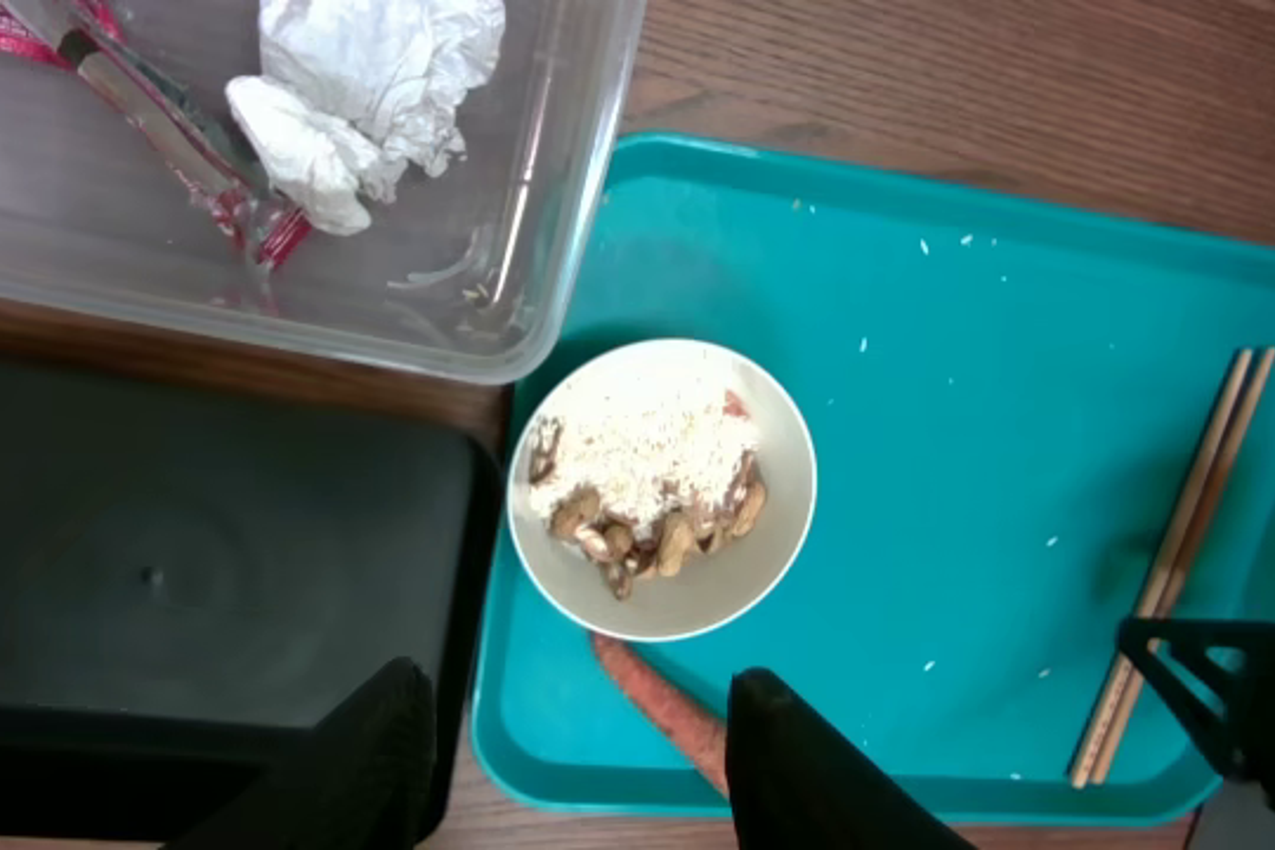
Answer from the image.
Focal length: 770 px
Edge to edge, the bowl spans 4.8in.
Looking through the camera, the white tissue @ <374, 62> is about 9.9in away.
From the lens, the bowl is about 12.4in away.
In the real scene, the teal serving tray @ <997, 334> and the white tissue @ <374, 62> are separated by 11.2in, point to point.
